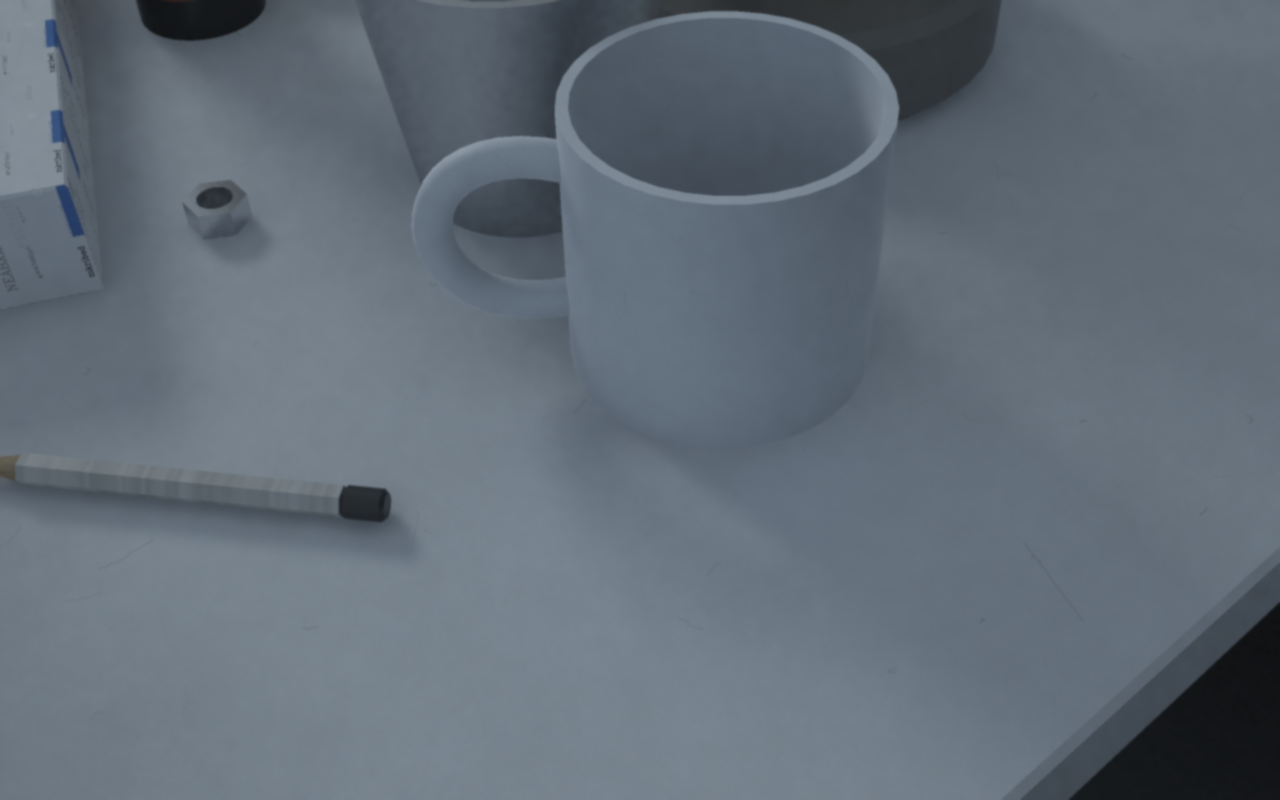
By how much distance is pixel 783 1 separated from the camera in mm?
456

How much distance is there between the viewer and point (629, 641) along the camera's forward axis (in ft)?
1.085

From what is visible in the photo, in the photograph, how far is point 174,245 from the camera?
43.3cm

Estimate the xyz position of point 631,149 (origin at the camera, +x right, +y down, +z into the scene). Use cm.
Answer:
(-0.2, -6.5, 39.1)

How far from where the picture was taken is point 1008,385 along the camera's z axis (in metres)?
0.386

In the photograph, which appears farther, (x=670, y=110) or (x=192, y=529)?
(x=670, y=110)

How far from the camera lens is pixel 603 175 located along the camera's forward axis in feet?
1.075

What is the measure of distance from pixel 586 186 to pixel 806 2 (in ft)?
0.504

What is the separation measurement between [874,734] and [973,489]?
0.246ft

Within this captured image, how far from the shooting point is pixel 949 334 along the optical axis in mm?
400

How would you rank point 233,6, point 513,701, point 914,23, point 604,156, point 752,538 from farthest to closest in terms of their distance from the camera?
point 233,6
point 914,23
point 604,156
point 752,538
point 513,701

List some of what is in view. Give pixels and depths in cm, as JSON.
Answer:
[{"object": "mug", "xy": [697, 270], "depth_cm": 33.3}]

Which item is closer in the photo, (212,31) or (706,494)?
(706,494)

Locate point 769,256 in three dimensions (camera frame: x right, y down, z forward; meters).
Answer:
(0.028, -0.032, 0.330)

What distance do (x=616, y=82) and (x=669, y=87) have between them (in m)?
0.017

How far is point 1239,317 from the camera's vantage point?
1.323ft

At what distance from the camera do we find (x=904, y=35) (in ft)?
1.464

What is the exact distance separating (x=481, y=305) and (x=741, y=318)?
2.90 inches
